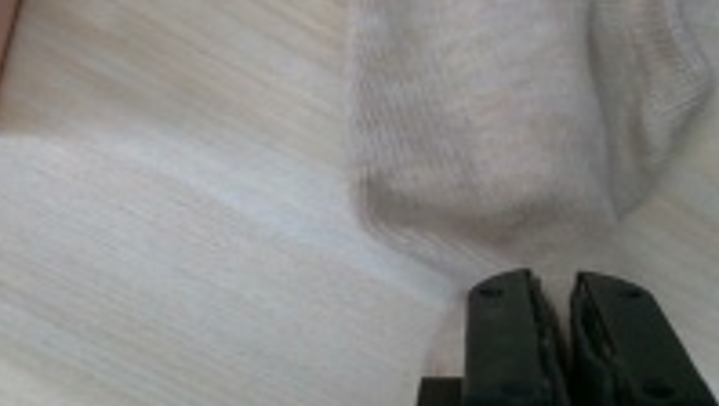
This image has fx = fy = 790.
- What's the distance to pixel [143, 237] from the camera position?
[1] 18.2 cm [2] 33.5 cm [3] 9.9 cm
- 1
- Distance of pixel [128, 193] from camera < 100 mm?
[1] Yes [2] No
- 2
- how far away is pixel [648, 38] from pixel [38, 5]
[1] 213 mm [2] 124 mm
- 2
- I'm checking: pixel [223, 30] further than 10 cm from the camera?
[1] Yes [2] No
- 1
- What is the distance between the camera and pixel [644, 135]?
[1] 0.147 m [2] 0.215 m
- 1
